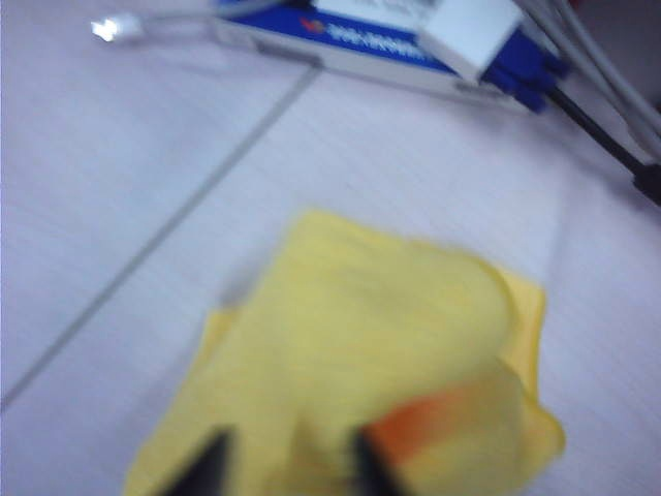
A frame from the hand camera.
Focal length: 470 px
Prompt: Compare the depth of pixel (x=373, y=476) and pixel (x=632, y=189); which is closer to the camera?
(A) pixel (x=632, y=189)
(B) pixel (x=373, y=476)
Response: (B) pixel (x=373, y=476)

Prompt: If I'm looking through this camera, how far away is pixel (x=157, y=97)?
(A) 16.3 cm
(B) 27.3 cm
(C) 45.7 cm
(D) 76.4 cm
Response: (B) 27.3 cm

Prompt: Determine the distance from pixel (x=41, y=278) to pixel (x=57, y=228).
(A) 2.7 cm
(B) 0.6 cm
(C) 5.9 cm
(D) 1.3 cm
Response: (A) 2.7 cm

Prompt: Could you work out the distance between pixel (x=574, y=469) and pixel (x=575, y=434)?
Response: 1.7 cm

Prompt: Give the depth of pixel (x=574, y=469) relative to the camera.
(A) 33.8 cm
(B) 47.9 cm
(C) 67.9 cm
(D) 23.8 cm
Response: (D) 23.8 cm

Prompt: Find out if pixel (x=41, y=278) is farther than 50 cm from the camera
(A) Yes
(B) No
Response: (B) No

